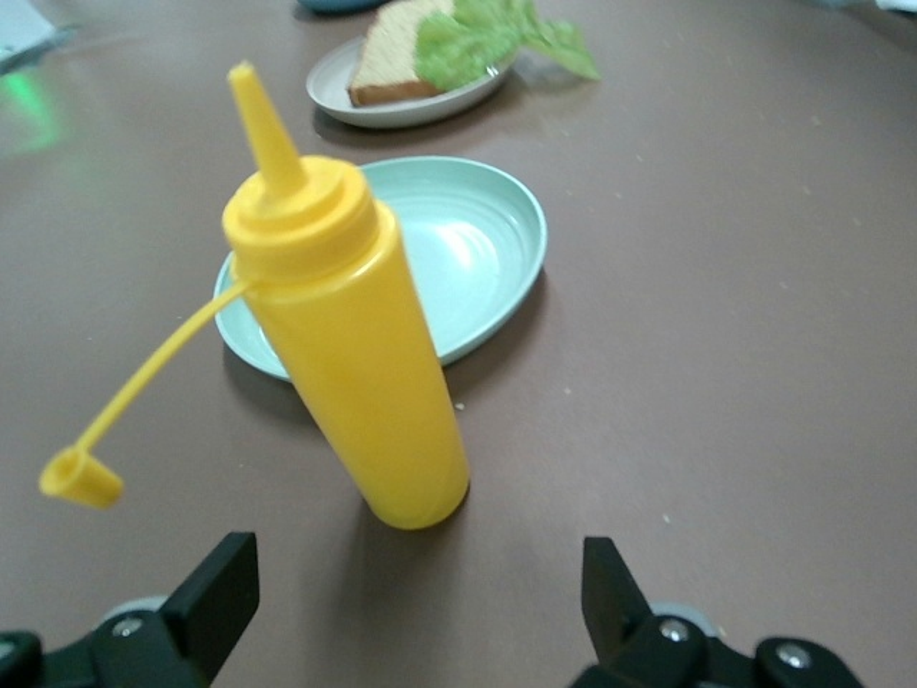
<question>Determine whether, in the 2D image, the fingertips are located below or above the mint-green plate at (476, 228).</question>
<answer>The fingertips appear below the mint-green plate at (476, 228) in the 2D image.</answer>
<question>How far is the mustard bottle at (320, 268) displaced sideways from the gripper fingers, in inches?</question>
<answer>I need to move sideways to line up with the mustard bottle at (320, 268), and the move is 0.9 in left.</answer>
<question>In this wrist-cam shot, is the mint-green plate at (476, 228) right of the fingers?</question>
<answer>yep</answer>
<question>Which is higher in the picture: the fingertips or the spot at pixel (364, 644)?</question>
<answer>The fingertips are higher in the picture.</answer>
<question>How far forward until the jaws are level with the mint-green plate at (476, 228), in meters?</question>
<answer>The remaining forward travel before the fingers are even with the mint-green plate at (476, 228) is 0.207 m.</answer>
